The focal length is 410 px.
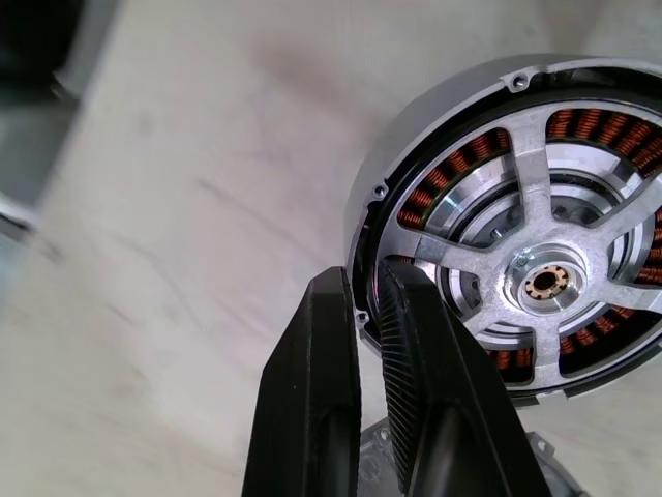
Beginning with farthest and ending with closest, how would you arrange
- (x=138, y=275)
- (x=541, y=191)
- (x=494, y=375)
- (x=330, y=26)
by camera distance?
(x=138, y=275) → (x=330, y=26) → (x=541, y=191) → (x=494, y=375)

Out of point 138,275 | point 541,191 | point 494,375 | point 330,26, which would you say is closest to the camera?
point 494,375

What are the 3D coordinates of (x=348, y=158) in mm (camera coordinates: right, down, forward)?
(7, -30, 134)

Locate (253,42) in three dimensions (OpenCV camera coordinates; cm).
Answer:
(-2.3, -6.6, 12.9)

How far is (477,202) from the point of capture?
0.323 feet

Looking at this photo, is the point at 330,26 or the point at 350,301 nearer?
the point at 350,301

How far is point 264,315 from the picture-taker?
0.147m

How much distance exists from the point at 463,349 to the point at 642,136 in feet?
0.224

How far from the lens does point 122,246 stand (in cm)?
14.5

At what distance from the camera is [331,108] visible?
13.2 centimetres

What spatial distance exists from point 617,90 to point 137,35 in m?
0.136

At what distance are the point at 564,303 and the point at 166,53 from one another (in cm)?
13.8

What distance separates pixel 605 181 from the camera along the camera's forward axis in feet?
0.317

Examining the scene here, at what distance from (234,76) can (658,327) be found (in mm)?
140

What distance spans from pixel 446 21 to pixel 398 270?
0.085m

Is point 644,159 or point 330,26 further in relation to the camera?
point 330,26

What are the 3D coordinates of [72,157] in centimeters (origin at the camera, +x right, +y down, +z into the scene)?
(-8.8, -3.2, 14.0)

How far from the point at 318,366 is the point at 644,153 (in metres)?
0.088

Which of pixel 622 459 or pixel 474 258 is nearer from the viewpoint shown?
pixel 474 258

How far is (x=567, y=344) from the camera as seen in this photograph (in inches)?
4.20

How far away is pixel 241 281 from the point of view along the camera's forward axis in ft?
0.476

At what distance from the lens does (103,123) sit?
0.137 m

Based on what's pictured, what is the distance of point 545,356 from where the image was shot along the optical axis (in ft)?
0.333
